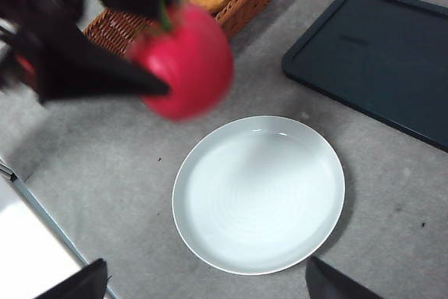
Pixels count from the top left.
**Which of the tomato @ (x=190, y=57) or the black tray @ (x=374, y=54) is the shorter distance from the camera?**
tomato

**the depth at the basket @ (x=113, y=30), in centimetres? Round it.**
54

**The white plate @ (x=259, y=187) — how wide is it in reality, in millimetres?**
184

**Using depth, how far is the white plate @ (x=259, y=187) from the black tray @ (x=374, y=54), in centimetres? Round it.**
21

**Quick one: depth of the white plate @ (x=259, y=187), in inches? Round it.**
15

